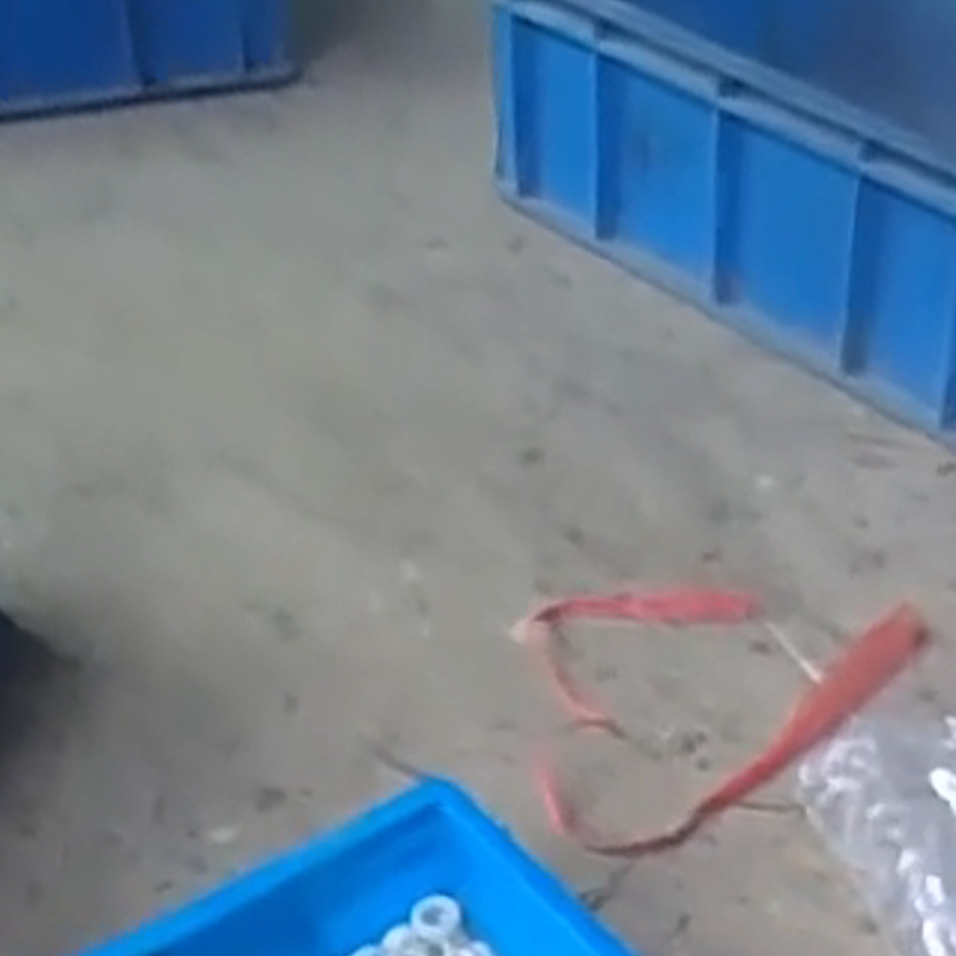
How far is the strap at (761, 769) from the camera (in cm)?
77.7
